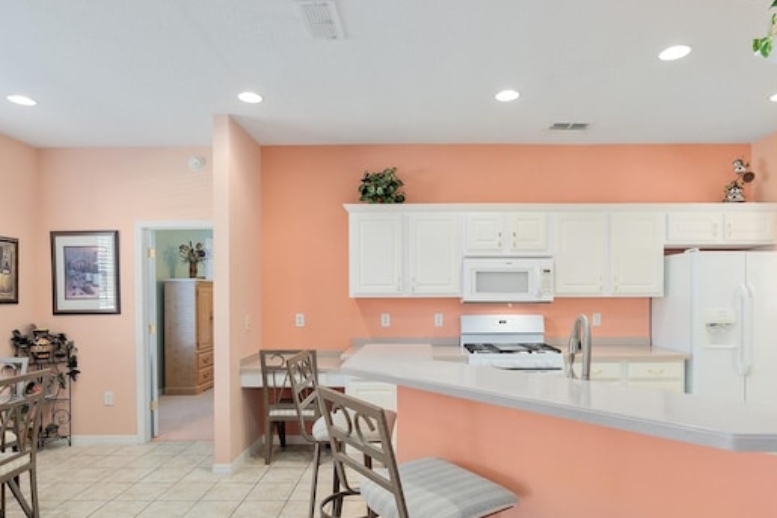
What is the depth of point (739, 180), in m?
4.06
